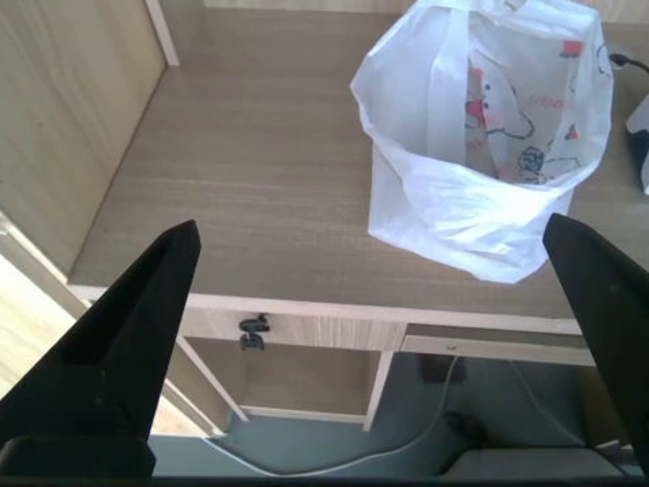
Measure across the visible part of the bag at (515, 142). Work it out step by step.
True size ≈ 19.2 cm
Opposite edges: (373, 142), (606, 142)
Apparent size = 606 - 373 = 233 px
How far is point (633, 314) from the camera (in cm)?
9.0
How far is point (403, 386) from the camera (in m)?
1.02
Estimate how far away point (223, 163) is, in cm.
47.5
